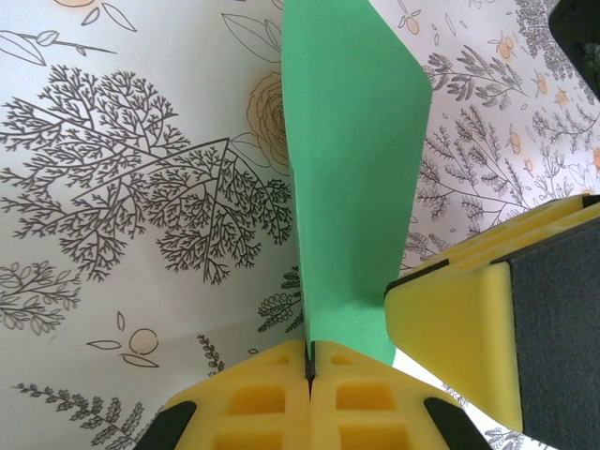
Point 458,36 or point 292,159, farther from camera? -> Point 458,36.
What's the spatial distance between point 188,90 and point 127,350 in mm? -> 81 millimeters.
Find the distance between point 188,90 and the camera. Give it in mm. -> 118 millimeters.
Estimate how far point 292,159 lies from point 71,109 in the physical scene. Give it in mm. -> 65 millimeters.
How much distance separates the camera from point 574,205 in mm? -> 101 millimeters.
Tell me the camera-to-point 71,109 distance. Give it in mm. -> 99 millimeters.
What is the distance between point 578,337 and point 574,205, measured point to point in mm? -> 46 millimeters.
